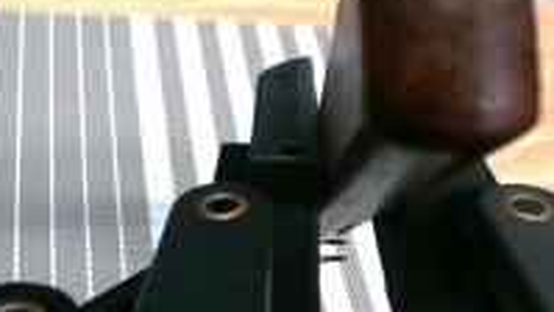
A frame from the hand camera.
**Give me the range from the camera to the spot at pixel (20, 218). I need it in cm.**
23.5 cm.

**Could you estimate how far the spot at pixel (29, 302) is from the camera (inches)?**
2.5 in.

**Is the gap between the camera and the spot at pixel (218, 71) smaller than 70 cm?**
Yes.

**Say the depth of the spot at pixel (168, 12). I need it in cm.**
31.1 cm.

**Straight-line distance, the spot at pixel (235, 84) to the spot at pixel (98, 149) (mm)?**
76 mm.

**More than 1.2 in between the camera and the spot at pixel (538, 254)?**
Yes.

